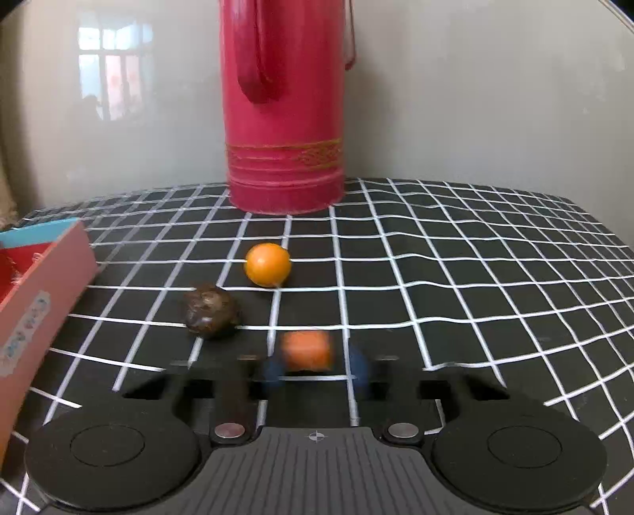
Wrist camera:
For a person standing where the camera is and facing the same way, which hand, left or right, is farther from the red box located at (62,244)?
right

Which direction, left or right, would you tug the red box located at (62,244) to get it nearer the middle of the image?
right

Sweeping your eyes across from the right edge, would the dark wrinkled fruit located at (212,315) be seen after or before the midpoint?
after

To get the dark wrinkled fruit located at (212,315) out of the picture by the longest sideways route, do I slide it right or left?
right

